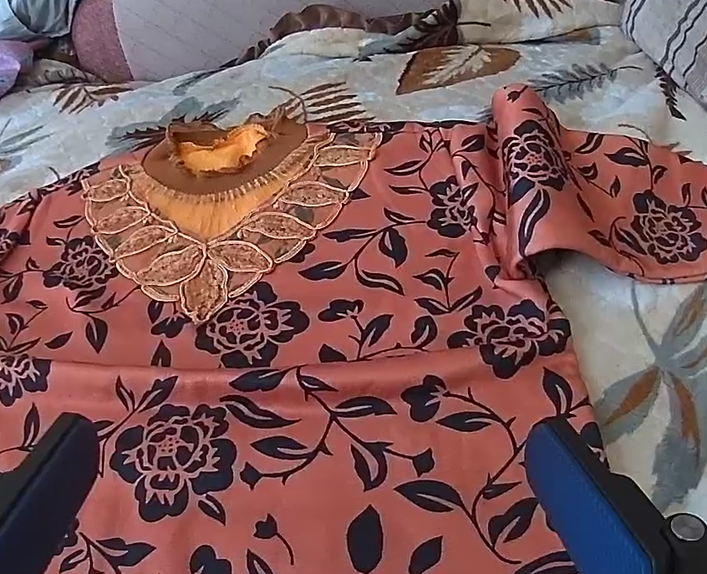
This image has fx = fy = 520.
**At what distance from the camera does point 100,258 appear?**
15.2 in.

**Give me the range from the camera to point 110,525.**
9.3 in.

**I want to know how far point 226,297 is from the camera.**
13.7 in.

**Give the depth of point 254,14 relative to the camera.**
24.0 in.

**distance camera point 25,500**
2.9 in.

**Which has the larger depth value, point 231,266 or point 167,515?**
Point 231,266.

